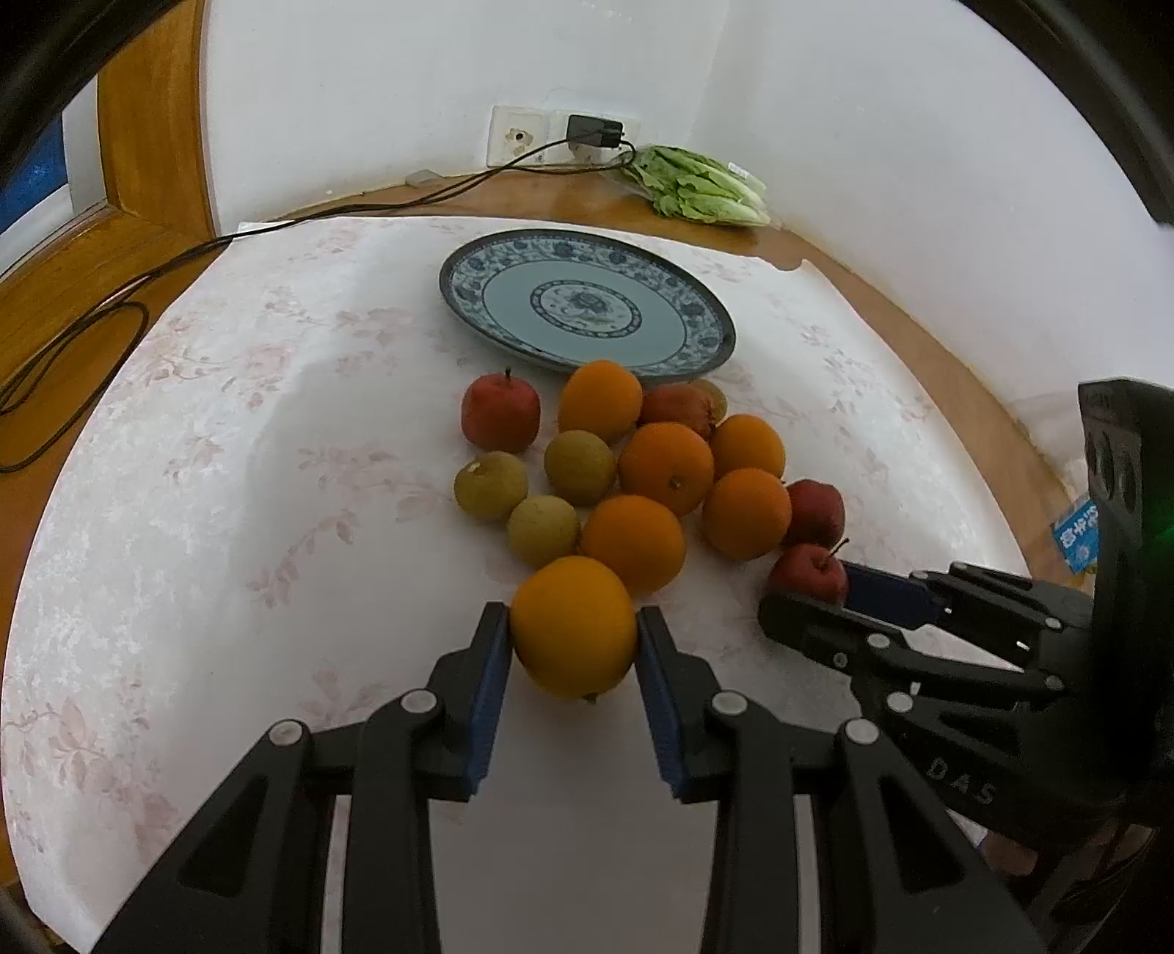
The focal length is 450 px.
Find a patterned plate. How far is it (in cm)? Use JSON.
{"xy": [564, 299], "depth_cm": 25.3}
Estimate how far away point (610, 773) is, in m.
0.116
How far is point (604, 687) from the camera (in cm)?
10.6
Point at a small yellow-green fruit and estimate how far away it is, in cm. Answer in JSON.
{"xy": [491, 485], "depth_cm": 14.5}
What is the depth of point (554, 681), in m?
0.105
